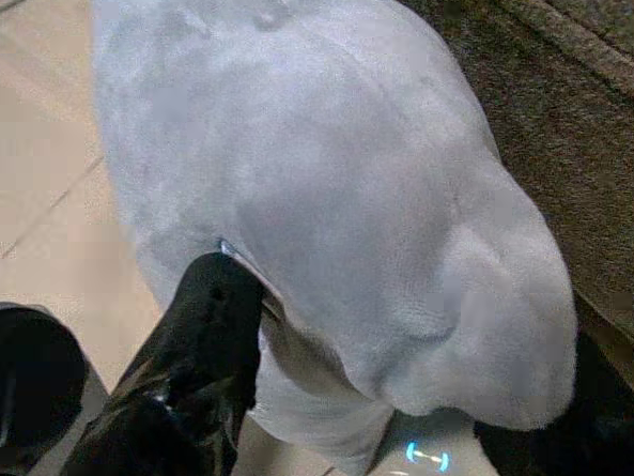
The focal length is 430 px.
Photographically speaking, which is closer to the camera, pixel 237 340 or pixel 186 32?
pixel 237 340

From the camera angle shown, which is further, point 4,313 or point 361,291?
point 4,313

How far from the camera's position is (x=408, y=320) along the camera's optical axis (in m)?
0.063

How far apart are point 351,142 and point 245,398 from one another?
0.044 metres

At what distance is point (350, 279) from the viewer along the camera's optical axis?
6.5 centimetres

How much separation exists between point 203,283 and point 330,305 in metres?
0.025

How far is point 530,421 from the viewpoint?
59 mm

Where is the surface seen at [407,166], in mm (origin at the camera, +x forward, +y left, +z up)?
(65, -14, 11)

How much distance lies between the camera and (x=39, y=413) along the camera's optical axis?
0.272m

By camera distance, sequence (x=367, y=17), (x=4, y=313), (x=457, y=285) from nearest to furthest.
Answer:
1. (x=457, y=285)
2. (x=367, y=17)
3. (x=4, y=313)

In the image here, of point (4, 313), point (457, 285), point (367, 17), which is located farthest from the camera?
point (4, 313)

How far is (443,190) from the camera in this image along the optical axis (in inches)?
2.54

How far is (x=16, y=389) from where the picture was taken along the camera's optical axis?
0.871 ft

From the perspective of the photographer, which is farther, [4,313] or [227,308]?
[4,313]

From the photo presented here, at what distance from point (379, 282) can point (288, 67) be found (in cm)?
4.0

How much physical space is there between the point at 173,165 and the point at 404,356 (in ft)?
0.213

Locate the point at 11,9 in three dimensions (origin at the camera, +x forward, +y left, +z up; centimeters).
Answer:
(96.6, 67.3, 50.5)

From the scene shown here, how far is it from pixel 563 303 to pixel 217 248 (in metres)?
0.064

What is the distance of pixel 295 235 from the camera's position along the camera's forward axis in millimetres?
68

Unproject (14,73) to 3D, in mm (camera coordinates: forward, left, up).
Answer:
(880, 609, 332)

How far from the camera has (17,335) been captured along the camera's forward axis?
0.898 ft

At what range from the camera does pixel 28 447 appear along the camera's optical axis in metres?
0.264

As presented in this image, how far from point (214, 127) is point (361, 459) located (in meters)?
0.333
